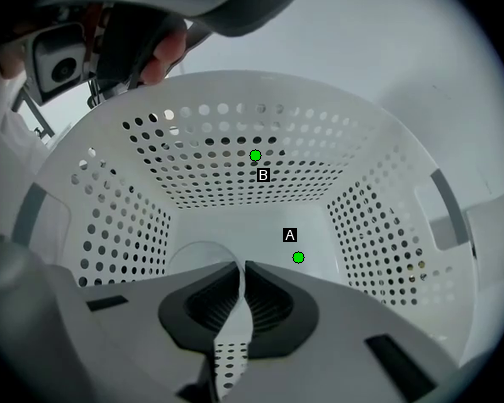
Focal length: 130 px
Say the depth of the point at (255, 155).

0.138 metres.

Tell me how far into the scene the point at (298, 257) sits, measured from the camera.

0.214 metres.

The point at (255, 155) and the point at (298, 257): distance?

0.187 metres.

